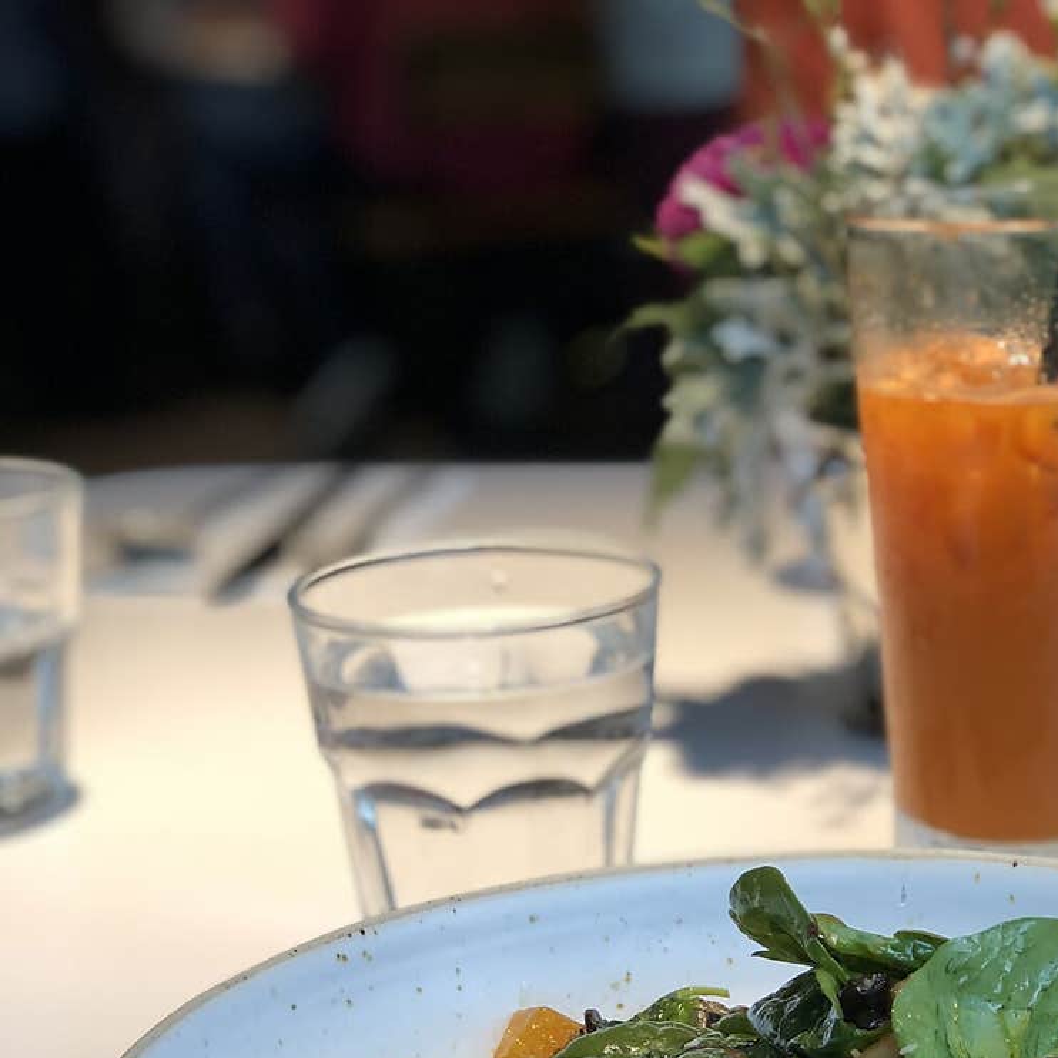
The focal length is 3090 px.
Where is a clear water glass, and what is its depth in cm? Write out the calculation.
Location: (481, 713)
Opposite edges: (367, 916), (569, 549)
Size in pixels = √((569 − 367)² + (916 − 549)²) = 419 px
True size ≈ 9.5 cm
Distance from the camera = focal length × true size ÷ size in pixels = 3090 × 9.5 ÷ 419 = 70.1 cm
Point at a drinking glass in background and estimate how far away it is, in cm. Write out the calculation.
Location: (1015, 511)
Opposite edges: (1015, 846), (1021, 187)
Size in pixels = √((1021 − 1015)² + (846 − 187)²) = 659 px
True size ≈ 14.9 cm
Distance from the camera = focal length × true size ÷ size in pixels = 3090 × 14.9 ÷ 659 = 69.9 cm
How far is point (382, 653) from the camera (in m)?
0.671
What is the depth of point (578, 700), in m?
0.691
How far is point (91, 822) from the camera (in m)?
0.806
